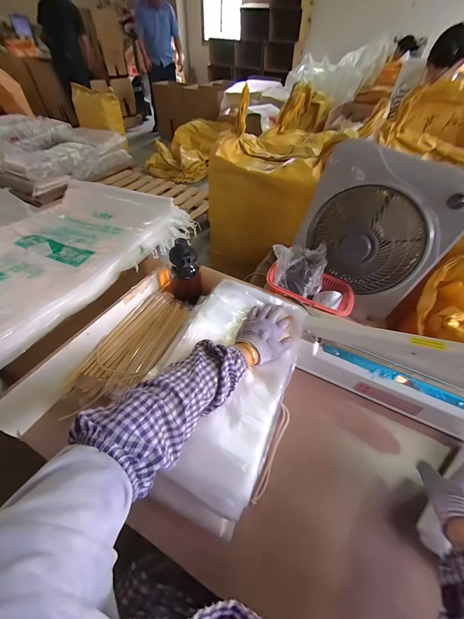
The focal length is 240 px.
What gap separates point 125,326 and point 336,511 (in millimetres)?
566

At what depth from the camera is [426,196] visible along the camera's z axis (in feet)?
1.612

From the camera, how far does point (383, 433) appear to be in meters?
0.482

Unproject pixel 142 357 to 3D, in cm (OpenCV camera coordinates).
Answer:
(-20.4, 10.9, 54.4)

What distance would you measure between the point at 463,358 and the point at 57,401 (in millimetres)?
799

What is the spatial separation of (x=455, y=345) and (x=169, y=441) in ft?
1.683

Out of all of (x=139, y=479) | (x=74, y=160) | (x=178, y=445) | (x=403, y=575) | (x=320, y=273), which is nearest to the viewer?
(x=139, y=479)

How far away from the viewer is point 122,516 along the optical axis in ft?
0.732

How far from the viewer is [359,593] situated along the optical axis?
354 mm

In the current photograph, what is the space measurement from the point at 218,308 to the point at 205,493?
33.8cm

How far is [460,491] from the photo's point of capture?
0.332 metres

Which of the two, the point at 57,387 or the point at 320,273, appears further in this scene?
the point at 320,273

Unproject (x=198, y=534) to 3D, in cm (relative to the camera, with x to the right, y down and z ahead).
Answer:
(-6.3, 42.4, 45.2)

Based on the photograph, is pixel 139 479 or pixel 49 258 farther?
pixel 49 258

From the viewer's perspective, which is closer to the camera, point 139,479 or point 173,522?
point 139,479

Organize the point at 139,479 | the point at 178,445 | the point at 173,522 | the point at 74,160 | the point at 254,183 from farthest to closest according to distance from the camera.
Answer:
the point at 74,160 > the point at 254,183 > the point at 173,522 > the point at 178,445 > the point at 139,479

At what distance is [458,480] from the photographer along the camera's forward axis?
0.347 metres

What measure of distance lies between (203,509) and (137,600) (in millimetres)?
154

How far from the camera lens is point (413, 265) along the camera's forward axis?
56.2 cm

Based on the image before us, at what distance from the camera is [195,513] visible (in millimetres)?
378

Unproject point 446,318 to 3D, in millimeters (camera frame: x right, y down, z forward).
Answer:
(493, 20, 550)

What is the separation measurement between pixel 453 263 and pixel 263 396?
0.598 m

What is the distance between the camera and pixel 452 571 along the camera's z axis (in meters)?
0.274
